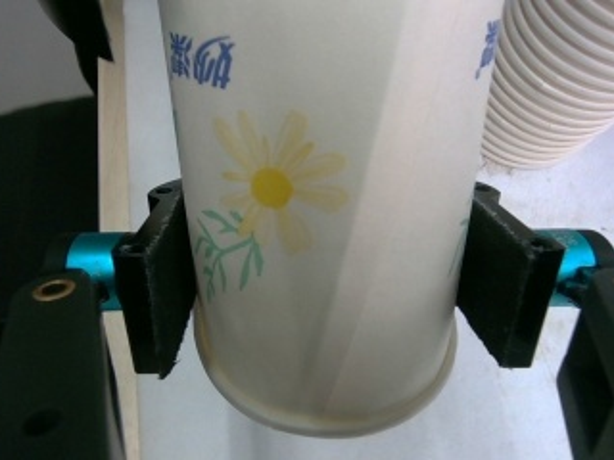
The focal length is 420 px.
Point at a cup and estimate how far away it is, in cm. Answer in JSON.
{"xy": [329, 91], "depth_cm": 6.2}
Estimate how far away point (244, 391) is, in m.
0.091
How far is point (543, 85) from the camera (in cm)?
16.9
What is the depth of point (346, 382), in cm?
8.3
